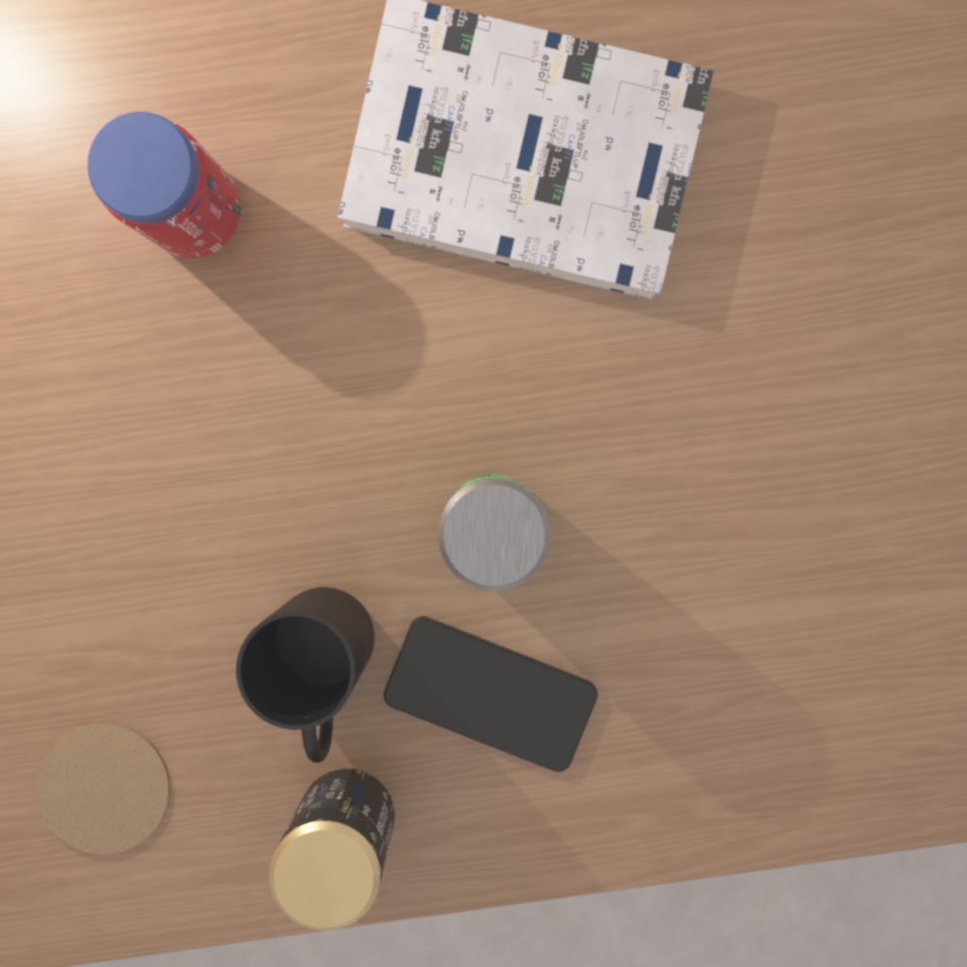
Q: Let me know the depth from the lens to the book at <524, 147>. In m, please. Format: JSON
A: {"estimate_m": 0.666}
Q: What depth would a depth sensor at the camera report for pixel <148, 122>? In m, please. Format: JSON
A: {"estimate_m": 0.586}
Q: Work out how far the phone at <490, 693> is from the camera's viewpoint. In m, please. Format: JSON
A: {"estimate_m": 0.701}
